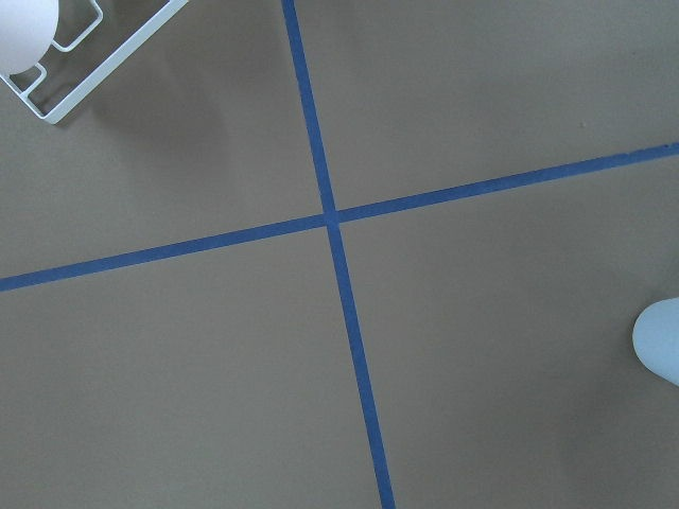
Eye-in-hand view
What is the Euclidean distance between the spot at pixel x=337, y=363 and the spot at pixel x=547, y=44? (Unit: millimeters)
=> Approx. 297 mm.
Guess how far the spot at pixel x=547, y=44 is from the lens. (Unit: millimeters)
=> Approx. 385 mm.
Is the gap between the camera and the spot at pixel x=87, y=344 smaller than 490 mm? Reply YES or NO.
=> YES.
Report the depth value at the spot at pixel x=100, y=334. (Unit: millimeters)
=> Approx. 383 mm.
